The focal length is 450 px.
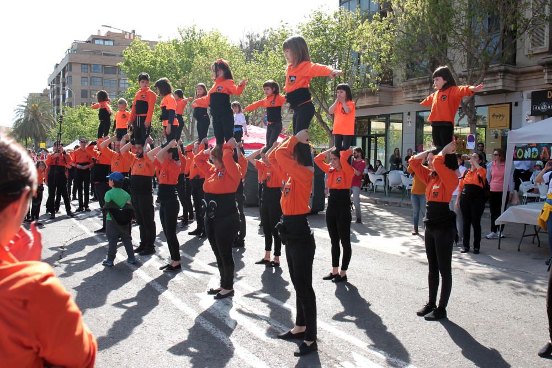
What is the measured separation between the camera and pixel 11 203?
1.49m

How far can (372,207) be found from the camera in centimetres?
1742

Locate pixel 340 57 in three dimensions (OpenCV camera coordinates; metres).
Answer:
(3.21, -6.26, 22.48)

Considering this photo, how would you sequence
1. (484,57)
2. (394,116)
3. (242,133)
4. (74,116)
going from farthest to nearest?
1. (74,116)
2. (394,116)
3. (484,57)
4. (242,133)

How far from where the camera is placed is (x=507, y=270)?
25.9 ft

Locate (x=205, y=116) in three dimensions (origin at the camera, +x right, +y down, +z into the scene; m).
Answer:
(-1.53, -1.48, 9.88)

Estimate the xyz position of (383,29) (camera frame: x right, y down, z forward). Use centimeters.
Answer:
(455, -656, 1927)

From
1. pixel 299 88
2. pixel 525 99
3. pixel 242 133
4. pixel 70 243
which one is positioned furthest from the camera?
pixel 525 99

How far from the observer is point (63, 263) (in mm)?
7992

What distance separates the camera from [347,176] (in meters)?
7.19

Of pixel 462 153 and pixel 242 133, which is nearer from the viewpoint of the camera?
pixel 242 133

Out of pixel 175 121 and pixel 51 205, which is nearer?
pixel 175 121

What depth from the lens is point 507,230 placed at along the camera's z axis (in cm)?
1190

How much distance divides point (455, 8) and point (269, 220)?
498 inches

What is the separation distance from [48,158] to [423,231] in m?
11.4

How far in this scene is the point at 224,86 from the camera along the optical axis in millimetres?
7840

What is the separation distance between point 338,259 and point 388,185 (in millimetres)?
14300

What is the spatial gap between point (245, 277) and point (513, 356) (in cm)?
391

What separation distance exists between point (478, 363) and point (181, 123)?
8.95 metres

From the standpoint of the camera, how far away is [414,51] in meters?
17.8

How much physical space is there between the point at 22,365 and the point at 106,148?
10.5m

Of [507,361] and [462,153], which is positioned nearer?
[507,361]

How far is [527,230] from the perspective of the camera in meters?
12.0
